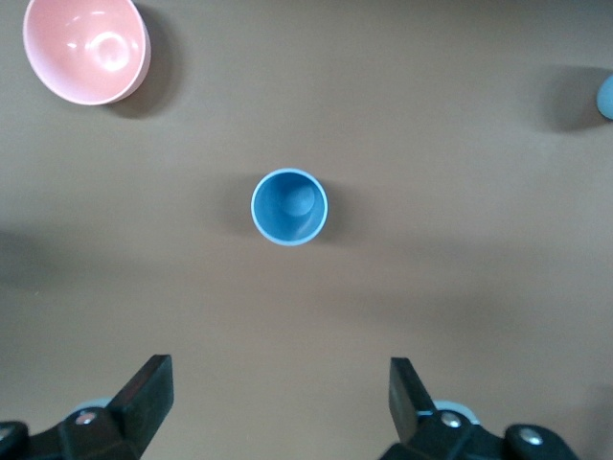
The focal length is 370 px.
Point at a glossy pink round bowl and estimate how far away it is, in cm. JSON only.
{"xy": [88, 47], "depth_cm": 44.2}
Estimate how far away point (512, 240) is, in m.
0.484
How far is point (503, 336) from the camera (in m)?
0.511
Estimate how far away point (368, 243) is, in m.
0.492
